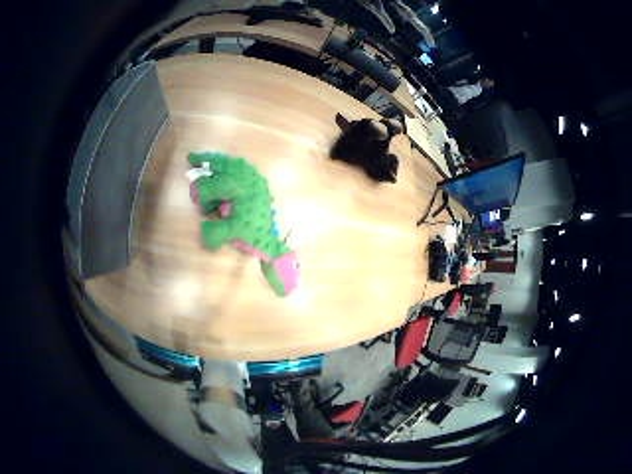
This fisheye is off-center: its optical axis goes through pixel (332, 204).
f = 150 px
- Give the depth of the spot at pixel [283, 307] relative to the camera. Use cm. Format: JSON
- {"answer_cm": 25.0}
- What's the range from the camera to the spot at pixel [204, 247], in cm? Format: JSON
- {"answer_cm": 19.9}
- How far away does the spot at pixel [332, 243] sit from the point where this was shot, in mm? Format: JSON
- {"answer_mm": 319}
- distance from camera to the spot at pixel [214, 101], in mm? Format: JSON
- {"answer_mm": 216}
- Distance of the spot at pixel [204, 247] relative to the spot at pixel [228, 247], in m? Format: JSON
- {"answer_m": 0.043}
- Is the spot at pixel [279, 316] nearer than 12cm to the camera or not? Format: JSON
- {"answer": false}
